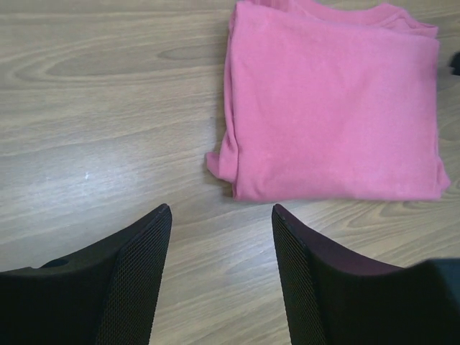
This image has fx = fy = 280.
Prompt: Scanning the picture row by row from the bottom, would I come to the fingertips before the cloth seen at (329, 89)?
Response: Yes

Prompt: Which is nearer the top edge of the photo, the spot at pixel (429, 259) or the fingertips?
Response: The fingertips

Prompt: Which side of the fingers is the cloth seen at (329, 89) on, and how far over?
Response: 10.4 centimetres to the right

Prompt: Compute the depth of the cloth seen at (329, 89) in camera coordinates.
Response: About 28.1 centimetres

